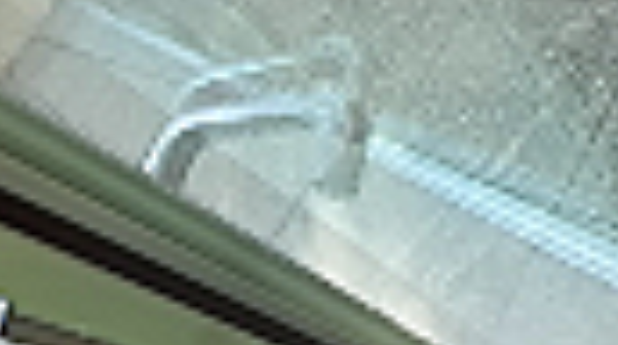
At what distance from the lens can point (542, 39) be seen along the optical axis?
139.4 cm

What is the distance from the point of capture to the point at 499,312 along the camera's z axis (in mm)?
1247

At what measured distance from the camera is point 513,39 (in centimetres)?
142.6

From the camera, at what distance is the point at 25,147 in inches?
9.08

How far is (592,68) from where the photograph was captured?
1.302 metres

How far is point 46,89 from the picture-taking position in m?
0.398

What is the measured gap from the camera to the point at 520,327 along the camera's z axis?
1.212 meters

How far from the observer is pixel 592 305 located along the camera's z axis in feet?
3.694

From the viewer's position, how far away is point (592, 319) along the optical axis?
112.2 centimetres
